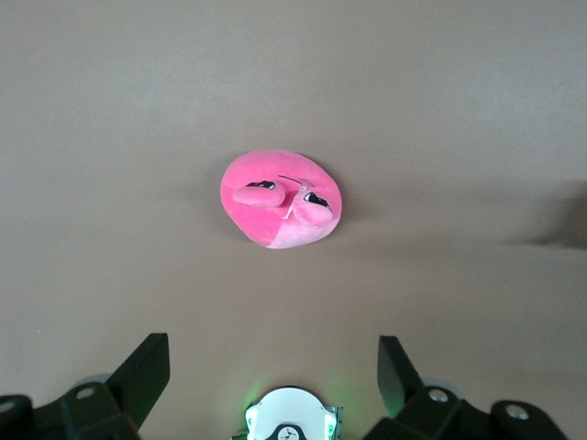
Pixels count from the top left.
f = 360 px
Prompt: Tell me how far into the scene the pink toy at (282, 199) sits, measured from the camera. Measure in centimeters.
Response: 44.2 cm.

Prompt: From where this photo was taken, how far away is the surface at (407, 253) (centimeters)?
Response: 63.1 cm.

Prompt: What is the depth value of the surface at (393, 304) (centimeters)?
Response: 65.6 cm.

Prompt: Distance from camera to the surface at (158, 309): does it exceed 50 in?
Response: No.

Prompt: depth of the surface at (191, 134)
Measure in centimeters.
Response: 60.5 cm.

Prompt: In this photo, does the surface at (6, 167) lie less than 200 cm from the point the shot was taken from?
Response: Yes.

